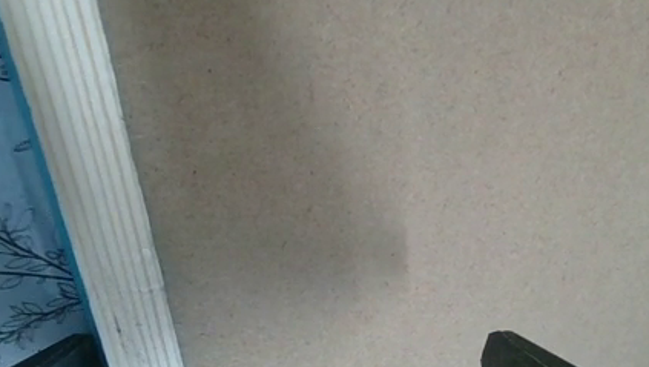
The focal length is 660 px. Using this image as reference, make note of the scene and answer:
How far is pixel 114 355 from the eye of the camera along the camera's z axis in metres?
0.144

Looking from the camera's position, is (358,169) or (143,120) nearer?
(143,120)

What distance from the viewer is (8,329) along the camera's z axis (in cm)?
13.5

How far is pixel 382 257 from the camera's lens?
0.592 feet

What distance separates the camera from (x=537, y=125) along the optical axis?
0.193m

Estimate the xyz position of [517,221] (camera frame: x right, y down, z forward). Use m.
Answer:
(0.059, 0.012, 0.205)

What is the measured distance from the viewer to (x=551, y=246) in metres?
0.219

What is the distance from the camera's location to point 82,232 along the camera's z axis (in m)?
0.132

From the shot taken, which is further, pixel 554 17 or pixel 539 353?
pixel 554 17

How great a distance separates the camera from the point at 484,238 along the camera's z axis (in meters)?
0.199

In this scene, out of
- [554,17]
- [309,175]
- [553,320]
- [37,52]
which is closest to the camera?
[37,52]

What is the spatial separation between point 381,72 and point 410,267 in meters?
0.059

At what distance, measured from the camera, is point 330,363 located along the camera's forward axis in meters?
0.185

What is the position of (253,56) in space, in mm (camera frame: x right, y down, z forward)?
(-15, -26, 140)

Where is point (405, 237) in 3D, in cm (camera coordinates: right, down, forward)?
(2.2, 1.5, 18.2)

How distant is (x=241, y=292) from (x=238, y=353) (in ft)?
0.060

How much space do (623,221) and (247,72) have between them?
0.520 ft

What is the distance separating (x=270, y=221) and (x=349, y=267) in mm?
30

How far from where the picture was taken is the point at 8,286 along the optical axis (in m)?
0.132

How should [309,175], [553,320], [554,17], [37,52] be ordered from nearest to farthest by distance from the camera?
[37,52] → [309,175] → [554,17] → [553,320]

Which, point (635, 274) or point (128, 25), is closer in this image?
point (128, 25)

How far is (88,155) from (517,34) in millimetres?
112

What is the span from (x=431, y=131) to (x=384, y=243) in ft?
0.105
